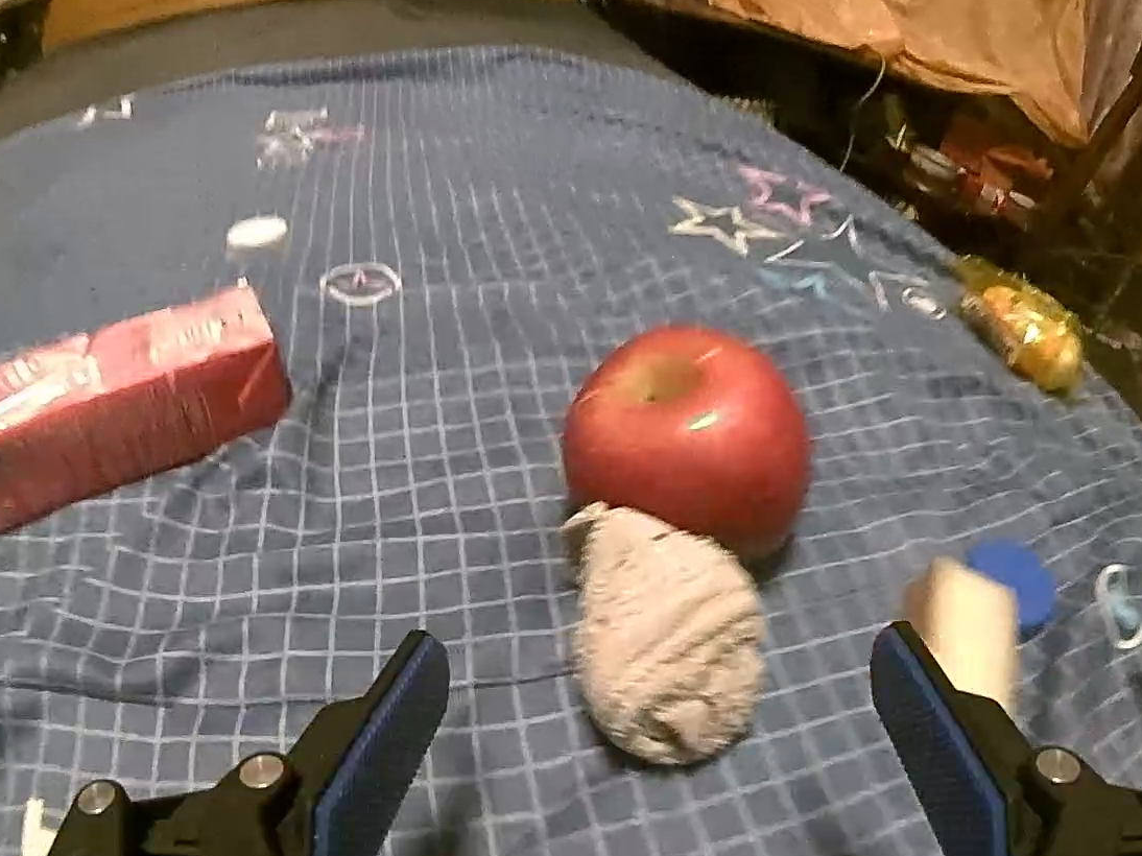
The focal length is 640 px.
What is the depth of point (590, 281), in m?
0.303
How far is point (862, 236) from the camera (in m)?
0.419
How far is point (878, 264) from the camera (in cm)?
39.4
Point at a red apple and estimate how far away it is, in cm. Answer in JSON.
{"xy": [687, 429], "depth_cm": 16.2}
